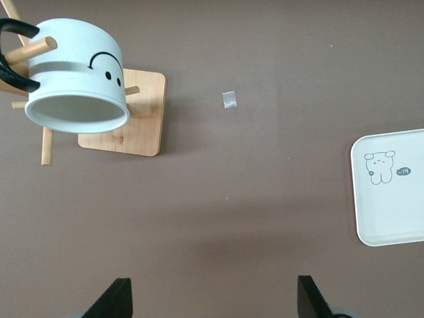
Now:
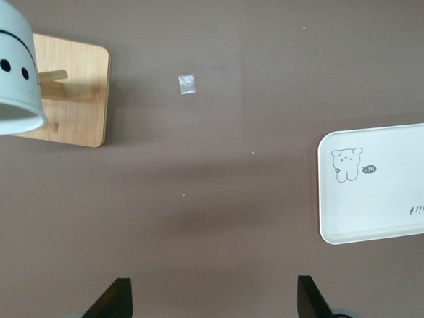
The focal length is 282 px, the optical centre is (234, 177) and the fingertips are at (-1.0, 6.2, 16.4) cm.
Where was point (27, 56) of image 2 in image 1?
[120, 71]
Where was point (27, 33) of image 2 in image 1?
[119, 55]
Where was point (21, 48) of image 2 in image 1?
[116, 64]
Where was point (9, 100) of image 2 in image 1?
[110, 98]
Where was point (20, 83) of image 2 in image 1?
[116, 88]
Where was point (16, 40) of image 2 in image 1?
[114, 59]
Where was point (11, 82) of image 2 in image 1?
[111, 87]
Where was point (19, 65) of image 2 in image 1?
[115, 76]
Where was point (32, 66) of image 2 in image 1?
[122, 77]
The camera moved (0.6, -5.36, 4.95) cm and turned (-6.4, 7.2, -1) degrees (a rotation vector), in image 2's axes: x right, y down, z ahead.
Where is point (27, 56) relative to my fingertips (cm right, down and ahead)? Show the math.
Match in image 1: (120, 71)
Lens distortion: small
Corrected for the turn = (120, 71) rotated by (6.4, -7.2, 1) degrees = (71, 22)
Disparity in x = 71 - 27 = 44 px
Pixels from centre = 71 - 234 = -163 px
Depth = (focal length × move right - pixels from centre × move ahead) / disparity = (282 × 0.6 - (-163) × 4.95) / 44 = (169.2 - (-806.85)) / 44 = 976.05 / 44 = 22.2 cm
Right of the camera = (x - centre x) × depth / focal length = (27 - 234) × 22.2 / 282 = -16.3 cm
Down from the camera = (y - centre y) × depth / focal length = (56 - 177) × 22.2 / 282 = -9.5 cm
From the fingertips = (right, down, depth) - fingertips = (-16.3, -9.5, 22.2) - (-1.0, 6.2, 16.4) = (-15.3, -15.7, 5.8) cm
Between the fingers? no
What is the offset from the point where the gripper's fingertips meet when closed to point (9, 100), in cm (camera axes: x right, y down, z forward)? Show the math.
Match in image 1: (110, 98)
Lens distortion: small
Corrected for the turn = (110, 98) rotated by (6.4, -7.2, 1) degrees = (61, 53)
Disparity in x = 61 - 9 = 52 px
Pixels from centre = 61 - 234 = -173 px
Depth = (focal length × move right - pixels from centre × move ahead) / disparity = (282 × 0.6 - (-173) × 4.95) / 52 = (169.2 - (-856.35)) / 52 = 1025.55 / 52 = 19.7 cm
Right of the camera ≈ -15.9 cm
Down from the camera ≈ -5.4 cm
From the fingertips = (right, down, depth) - fingertips = (-15.9, -5.4, 19.7) - (-1.0, 6.2, 16.4) = (-14.9, -11.6, 3.3) cm
Between the fingers? no
